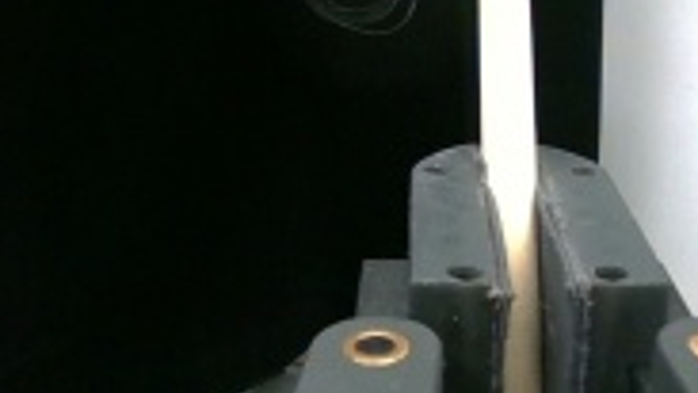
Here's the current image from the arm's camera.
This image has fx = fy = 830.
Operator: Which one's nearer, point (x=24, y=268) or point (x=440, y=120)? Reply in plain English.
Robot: Point (x=24, y=268), I think.
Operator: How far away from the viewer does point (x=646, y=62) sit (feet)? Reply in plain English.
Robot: About 5.0 feet.
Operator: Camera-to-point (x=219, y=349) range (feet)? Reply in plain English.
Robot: Roughly 4.7 feet from the viewpoint.
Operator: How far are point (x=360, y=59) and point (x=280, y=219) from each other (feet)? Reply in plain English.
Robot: About 1.0 feet apart.
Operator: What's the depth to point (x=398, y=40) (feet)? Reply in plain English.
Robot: Roughly 4.9 feet from the viewpoint.
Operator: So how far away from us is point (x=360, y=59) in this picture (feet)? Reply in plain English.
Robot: I'd estimate 4.8 feet.
